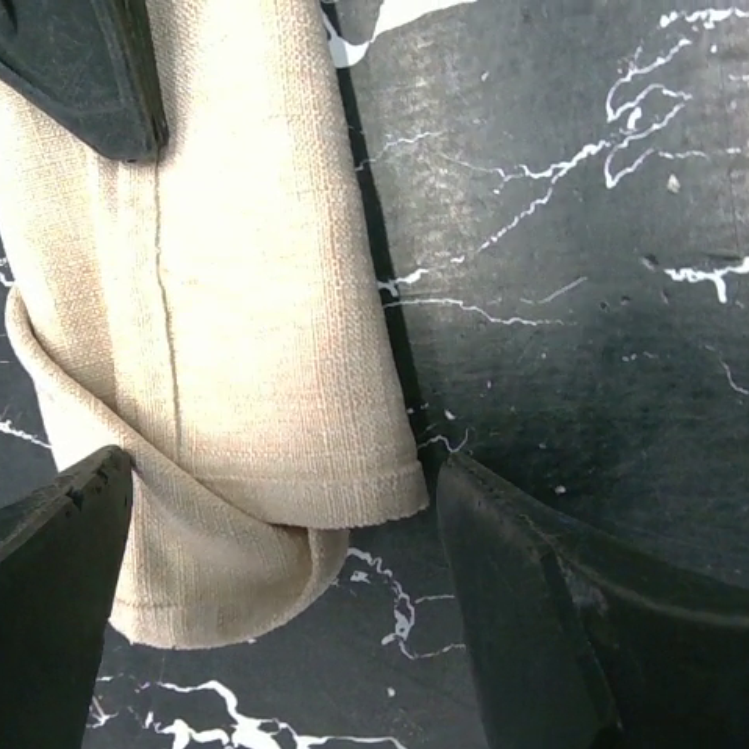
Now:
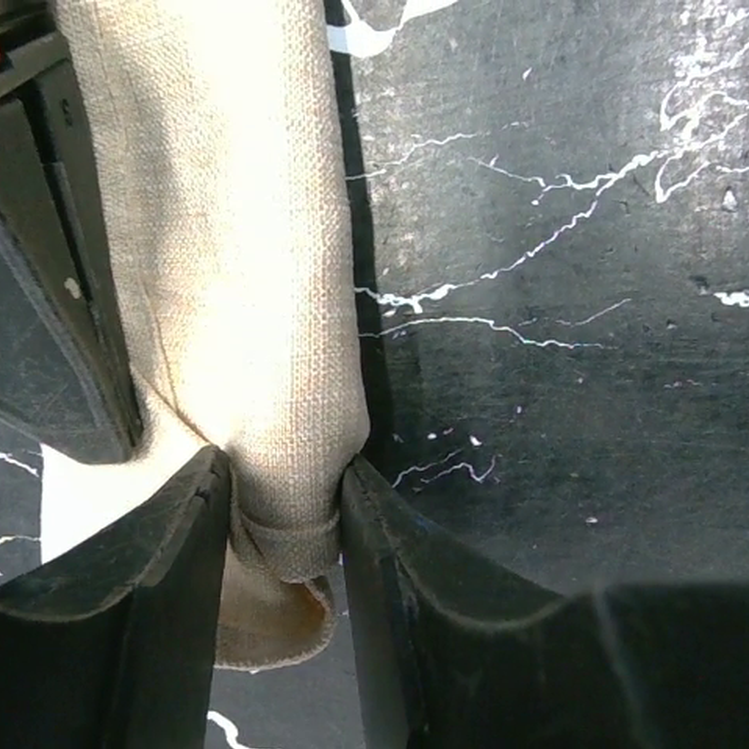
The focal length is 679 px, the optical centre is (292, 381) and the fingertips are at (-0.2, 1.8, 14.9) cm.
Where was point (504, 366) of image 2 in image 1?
[474, 343]
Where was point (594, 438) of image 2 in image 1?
[560, 410]
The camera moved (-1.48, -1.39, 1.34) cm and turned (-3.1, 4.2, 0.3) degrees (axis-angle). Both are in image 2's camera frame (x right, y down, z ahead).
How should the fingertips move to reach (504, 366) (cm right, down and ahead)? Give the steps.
Match in image 1: (474, 343)
Lens distortion: small
Corrected for the turn = (474, 343) rotated by (3.1, -4.2, -0.3) degrees = (422, 306)
Parallax in x = 422 − 504 = -82 px
Pixels from centre = 422 − 292 = 130 px
Depth = (focal length × move right − pixels from centre × move ahead) ÷ parallax = (679 × (-1.48) − 130 × 1.34) ÷ (-82) = (-1004.92 − 174.2) ÷ (-82) = -1179.12 ÷ (-82) = 14.4 cm
Right of the camera = (x − centre x) × depth ÷ focal length = (504 − 292) × 14.4 ÷ 679 = 4.5 cm
Down from the camera = (y − centre y) × depth ÷ focal length = (366 − 381) × 14.4 ÷ 679 = -0.3 cm
From the fingertips = (right, down, depth) − fingertips = (4.5, -0.3, 14.4) − (-0.2, 1.8, 14.9) = (4.7, -2.1, -0.5) cm
Between the fingers? no
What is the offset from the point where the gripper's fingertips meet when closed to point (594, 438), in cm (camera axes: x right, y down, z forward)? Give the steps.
Match in image 1: (560, 410)
Lens distortion: small
Corrected for the turn = (560, 410) rotated by (3.1, -4.2, -0.3) degrees = (504, 372)
Parallax in x = 504 − 594 = -90 px
Pixels from centre = 504 − 292 = 212 px
Depth = (focal length × move right − pixels from centre × move ahead) ÷ parallax = (679 × (-1.48) − 212 × 1.34) ÷ (-90) = (-1004.92 − 284.08) ÷ (-90) = -1289 ÷ (-90) = 14.3 cm
Right of the camera = (x − centre x) × depth ÷ focal length = (594 − 292) × 14.3 ÷ 679 = 6.4 cm
Down from the camera = (y − centre y) × depth ÷ focal length = (438 − 381) × 14.3 ÷ 679 = 1.2 cm
From the fingertips = (right, down, depth) − fingertips = (6.4, 1.2, 14.3) − (-0.2, 1.8, 14.9) = (6.6, -0.6, -0.6) cm
Between the fingers? no
